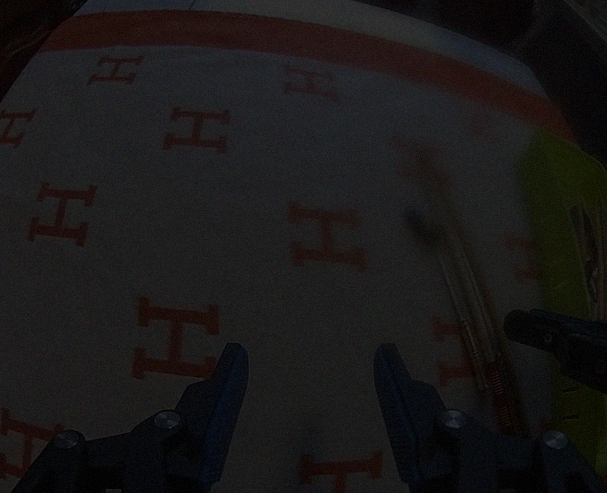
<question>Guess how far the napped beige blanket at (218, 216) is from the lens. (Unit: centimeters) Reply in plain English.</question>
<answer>From the lens, the napped beige blanket at (218, 216) is about 21 centimetres away.</answer>
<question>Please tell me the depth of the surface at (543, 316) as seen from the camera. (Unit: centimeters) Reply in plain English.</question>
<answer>The surface at (543, 316) has a depth from the camera of 17 centimetres.</answer>
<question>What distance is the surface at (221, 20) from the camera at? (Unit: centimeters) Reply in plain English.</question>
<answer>The surface at (221, 20) appears at a camera distance of 31 centimetres.</answer>
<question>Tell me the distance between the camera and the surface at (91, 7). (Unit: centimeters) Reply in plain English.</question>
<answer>The image puts the surface at (91, 7) at a depth of 30 centimetres.</answer>
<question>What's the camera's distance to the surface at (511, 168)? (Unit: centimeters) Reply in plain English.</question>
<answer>The z-distance from the camera to the surface at (511, 168) is 30 centimetres.</answer>
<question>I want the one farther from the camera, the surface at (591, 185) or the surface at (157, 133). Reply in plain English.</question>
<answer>Checking the surface at (591, 185) against the surface at (157, 133), the farther from the camera turns out to be the surface at (591, 185).</answer>
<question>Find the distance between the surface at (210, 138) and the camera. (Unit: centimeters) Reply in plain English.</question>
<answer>In camera coordinates, the surface at (210, 138) has a depth of 24 centimetres.</answer>
